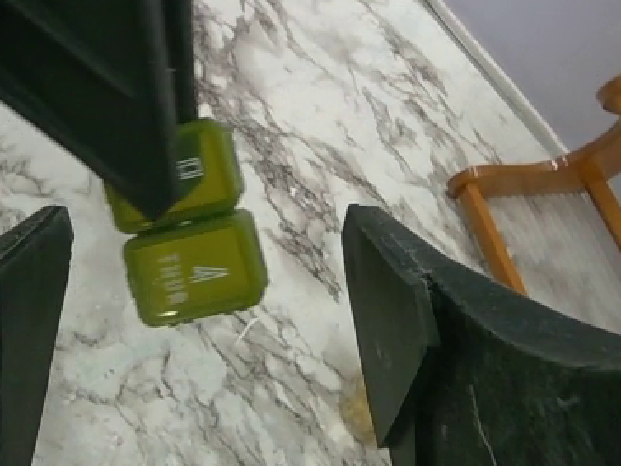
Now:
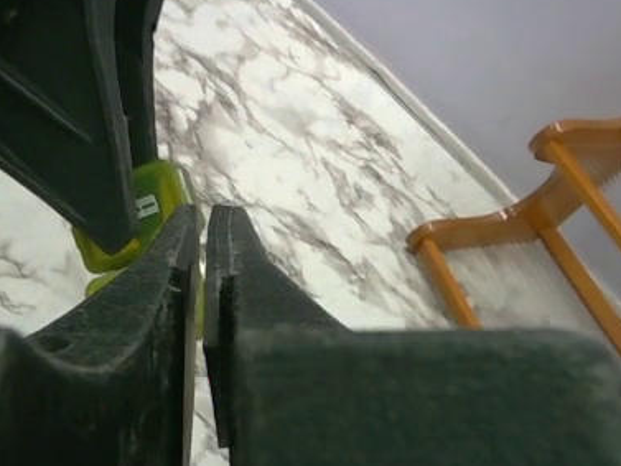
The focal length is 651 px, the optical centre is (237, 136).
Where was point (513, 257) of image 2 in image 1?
[557, 209]
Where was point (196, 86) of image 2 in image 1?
[235, 1]
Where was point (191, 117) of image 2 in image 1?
[228, 35]
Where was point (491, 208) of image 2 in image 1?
[540, 156]
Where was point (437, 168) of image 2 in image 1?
[484, 108]
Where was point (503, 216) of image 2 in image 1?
[554, 166]
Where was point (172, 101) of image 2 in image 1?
[208, 16]
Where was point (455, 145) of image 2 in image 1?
[505, 85]
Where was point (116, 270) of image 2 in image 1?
moved
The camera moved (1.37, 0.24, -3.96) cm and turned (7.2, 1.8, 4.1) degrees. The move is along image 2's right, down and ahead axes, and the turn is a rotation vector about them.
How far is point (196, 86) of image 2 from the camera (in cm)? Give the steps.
Same point in image 1: (235, 1)
Lens distortion: small
Without the rotation = (235, 1) rotated by (-7.2, -1.8, -4.1) degrees = (208, 86)
Disparity in x = 208 - 196 = 12 px
Pixels from centre = 208 - 237 = -29 px
Depth = (focal length * move right - pixels from centre * move ahead) / disparity = (651 * 1.37 - (-29) * (-3.96)) / 12 = (891.87 - 114.84) / 12 = 777.03 / 12 = 64.8 cm
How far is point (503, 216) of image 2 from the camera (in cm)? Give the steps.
Same point in image 1: (554, 166)
Lens distortion: small
Without the rotation = (554, 166) rotated by (-7.2, -1.8, -4.1) degrees = (537, 226)
Disparity in x = 537 - 503 = 34 px
Pixels from centre = 537 - 237 = 300 px
Depth = (focal length * move right - pixels from centre * move ahead) / disparity = (651 * 1.37 - 300 * (-3.96)) / 34 = (891.87 - (-1188)) / 34 = 2079.87 / 34 = 61.2 cm
